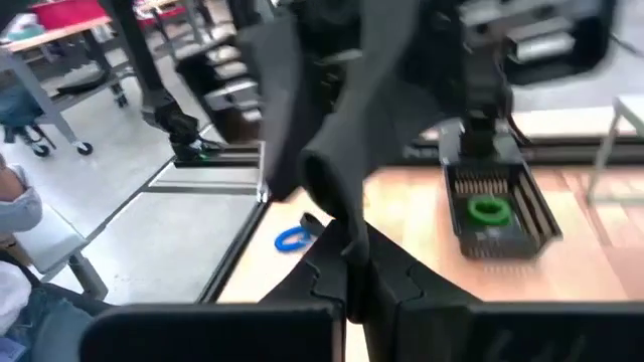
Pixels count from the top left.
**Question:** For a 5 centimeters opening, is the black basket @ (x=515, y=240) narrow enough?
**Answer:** No.

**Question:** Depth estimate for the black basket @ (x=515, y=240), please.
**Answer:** 0.378 meters.

